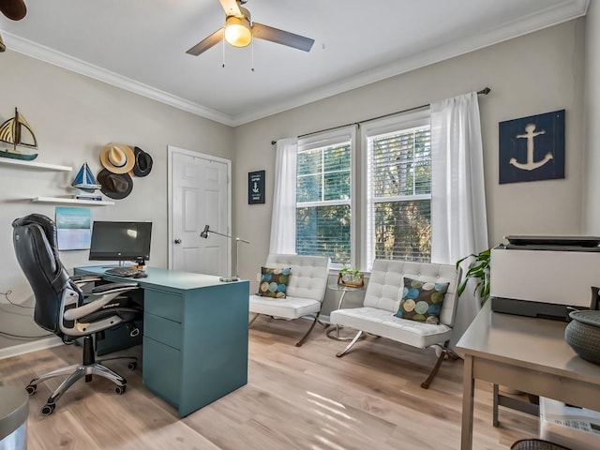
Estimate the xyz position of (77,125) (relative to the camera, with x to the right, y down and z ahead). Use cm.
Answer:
(-222, -100, 313)

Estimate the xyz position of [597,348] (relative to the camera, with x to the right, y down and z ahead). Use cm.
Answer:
(83, 34, 87)

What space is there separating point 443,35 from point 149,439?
3.58m

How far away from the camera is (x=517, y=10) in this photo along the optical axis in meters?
2.40

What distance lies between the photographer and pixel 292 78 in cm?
345

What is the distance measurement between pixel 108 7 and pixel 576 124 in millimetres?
3581

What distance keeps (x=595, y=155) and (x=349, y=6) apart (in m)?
1.94

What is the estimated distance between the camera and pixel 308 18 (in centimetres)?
248

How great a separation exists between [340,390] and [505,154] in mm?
2255

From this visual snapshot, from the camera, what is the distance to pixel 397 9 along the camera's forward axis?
7.82 feet

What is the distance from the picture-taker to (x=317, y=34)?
105 inches

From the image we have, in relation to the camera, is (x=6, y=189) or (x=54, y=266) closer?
(x=54, y=266)

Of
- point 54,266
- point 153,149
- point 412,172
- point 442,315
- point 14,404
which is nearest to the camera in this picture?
point 14,404

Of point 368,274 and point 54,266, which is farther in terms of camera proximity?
point 368,274

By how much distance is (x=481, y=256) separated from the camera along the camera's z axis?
2393mm

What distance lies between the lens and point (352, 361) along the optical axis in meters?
2.63

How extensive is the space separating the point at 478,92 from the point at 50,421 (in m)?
3.82

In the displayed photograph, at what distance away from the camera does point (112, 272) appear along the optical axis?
8.40 feet

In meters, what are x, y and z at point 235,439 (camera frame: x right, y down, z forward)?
(-0.34, 1.13, 1.65)

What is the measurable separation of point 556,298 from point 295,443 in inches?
56.6

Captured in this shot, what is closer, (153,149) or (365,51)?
(365,51)

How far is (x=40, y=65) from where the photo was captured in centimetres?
290

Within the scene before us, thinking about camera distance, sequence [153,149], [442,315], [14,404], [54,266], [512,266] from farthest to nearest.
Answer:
[153,149] > [442,315] > [54,266] > [512,266] > [14,404]
